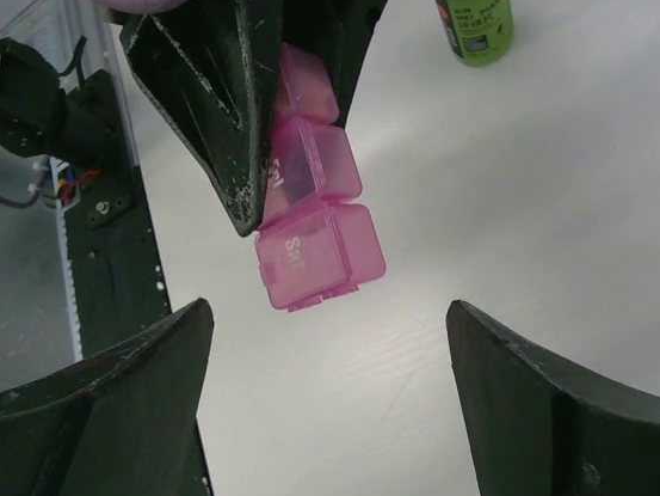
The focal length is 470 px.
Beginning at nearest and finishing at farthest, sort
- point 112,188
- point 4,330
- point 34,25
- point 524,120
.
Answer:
1. point 524,120
2. point 112,188
3. point 4,330
4. point 34,25

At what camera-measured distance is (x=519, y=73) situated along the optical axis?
356 millimetres

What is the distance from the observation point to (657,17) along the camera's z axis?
32.2cm

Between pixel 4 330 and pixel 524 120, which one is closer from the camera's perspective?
pixel 524 120

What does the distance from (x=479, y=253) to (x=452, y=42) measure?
16.4 centimetres

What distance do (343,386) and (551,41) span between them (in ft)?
1.02

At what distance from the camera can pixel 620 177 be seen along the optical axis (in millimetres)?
311

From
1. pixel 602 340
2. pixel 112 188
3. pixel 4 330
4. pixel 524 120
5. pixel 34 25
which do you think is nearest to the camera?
pixel 602 340

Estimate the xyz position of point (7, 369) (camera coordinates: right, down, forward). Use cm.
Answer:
(-36.3, 13.7, 53.1)

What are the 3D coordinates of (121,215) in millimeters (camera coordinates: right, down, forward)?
(-224, -35, 507)

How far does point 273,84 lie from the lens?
149 mm

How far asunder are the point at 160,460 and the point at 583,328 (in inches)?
11.21

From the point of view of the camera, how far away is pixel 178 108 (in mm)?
172

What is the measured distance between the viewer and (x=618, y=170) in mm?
312

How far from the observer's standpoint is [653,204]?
0.30m

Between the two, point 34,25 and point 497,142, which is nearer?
point 497,142

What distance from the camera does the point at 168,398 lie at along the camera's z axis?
0.11m

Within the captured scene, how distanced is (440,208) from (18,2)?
2.303ft

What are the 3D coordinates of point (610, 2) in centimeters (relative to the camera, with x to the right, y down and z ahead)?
(20.8, -18.2, 33.8)

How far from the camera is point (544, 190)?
1.085ft

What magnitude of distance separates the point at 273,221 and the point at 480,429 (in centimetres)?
8.9

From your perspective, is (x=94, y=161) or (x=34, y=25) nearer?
(x=94, y=161)

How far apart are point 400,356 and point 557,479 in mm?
281
